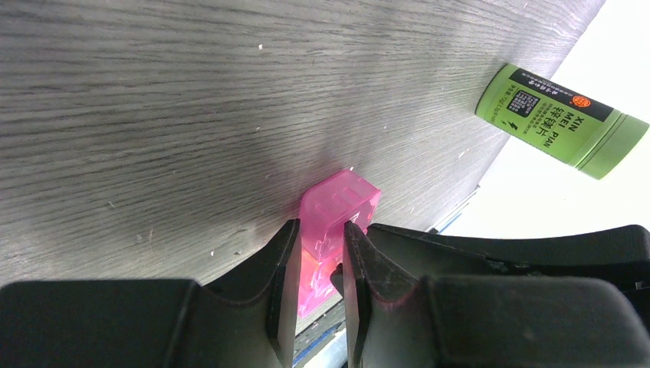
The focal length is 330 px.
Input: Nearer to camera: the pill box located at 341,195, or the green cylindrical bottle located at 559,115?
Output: The pill box is the nearer one.
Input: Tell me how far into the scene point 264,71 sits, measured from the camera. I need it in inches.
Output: The depth is 3.7 inches.
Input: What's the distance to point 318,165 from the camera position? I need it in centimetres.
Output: Around 14.6 centimetres.
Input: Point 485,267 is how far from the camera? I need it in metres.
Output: About 0.155 metres from the camera.
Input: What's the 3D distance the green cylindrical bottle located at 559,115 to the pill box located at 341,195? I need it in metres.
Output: Estimated: 0.199 metres.
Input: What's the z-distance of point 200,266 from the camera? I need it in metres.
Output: Roughly 0.125 metres from the viewpoint.
